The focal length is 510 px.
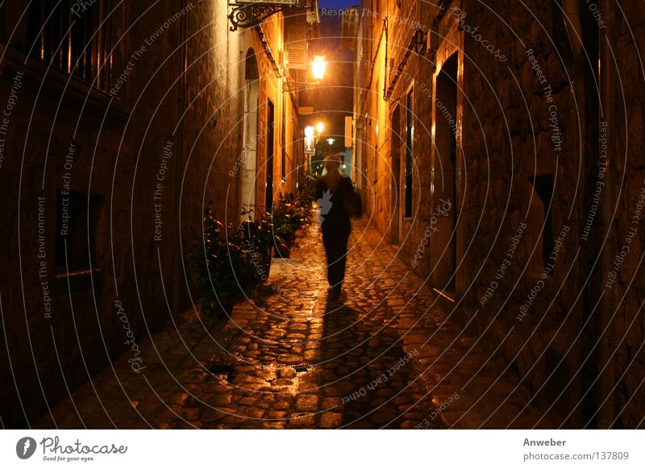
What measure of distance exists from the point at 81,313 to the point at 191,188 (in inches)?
106

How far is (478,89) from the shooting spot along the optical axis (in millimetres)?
4633

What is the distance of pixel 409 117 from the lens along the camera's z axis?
8.96m

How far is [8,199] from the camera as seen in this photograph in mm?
2568

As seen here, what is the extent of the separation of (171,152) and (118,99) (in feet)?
4.42

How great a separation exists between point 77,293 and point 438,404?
7.81 ft

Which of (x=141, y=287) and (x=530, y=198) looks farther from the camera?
(x=141, y=287)

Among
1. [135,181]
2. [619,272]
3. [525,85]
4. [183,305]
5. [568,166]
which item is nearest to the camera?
[619,272]

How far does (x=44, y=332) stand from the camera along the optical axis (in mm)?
2916

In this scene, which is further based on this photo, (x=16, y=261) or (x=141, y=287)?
(x=141, y=287)

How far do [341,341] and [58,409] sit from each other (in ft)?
7.59

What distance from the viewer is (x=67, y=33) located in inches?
125

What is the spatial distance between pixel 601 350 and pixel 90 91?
3.18 meters

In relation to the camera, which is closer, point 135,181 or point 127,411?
point 127,411

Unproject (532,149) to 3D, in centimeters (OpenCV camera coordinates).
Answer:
(140, -57, 343)

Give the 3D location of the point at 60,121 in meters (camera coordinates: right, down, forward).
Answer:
(-1.53, -0.66, 3.01)

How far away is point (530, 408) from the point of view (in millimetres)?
3096

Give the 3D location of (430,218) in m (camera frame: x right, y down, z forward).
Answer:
(1.42, -0.21, 6.81)

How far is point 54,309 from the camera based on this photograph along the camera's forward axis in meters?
3.02

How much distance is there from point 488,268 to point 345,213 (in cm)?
248

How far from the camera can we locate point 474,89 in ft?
15.6

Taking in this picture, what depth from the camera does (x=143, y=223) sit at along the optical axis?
4.46 meters

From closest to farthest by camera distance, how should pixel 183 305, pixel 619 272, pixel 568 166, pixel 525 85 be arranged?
pixel 619 272
pixel 568 166
pixel 525 85
pixel 183 305
